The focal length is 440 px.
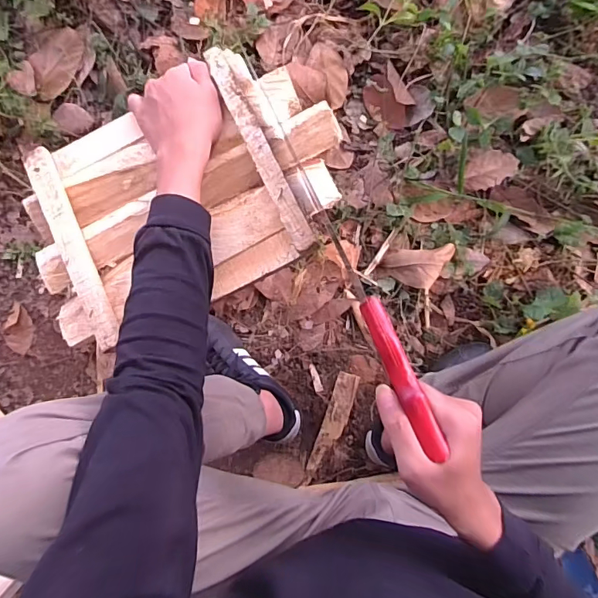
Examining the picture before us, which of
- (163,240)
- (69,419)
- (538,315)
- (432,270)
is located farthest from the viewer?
(432,270)

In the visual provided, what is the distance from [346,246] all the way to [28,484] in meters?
0.586

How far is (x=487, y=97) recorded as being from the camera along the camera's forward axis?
74.7 centimetres

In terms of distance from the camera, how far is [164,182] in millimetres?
461

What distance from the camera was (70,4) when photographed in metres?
0.753

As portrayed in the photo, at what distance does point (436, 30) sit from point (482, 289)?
0.435 metres

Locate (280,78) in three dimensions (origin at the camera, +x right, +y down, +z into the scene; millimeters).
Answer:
(-21, -250, 504)

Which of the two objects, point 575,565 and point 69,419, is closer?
point 69,419

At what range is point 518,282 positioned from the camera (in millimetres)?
744

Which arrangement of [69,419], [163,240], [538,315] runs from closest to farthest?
[69,419] < [163,240] < [538,315]

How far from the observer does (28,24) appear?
77.8cm

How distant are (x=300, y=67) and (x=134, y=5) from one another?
0.309m

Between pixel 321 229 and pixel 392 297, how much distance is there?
0.172 metres

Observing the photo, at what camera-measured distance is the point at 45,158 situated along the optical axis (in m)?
0.530

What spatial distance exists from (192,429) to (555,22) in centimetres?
84.1

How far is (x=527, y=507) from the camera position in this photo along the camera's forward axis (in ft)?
1.582

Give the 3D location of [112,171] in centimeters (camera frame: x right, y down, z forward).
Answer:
(-22.2, -15.1, 52.7)

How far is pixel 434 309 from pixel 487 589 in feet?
1.540

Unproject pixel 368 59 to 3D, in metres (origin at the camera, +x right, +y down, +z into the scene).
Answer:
(0.119, -0.415, 0.768)

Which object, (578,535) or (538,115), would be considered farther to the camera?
(538,115)

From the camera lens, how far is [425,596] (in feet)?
1.070

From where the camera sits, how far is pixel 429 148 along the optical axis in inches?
29.64

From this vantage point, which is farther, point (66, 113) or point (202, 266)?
point (66, 113)
